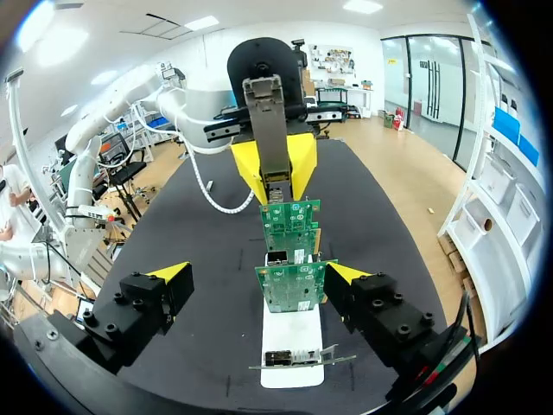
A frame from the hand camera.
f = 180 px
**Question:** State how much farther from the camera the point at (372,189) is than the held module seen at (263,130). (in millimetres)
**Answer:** 342

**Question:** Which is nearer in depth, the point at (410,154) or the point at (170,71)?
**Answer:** point at (410,154)

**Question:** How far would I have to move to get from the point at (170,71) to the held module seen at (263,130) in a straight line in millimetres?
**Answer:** 4320

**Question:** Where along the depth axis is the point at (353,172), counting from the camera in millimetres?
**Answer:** 485

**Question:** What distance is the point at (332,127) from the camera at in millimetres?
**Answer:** 2990

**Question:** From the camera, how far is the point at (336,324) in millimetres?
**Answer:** 197

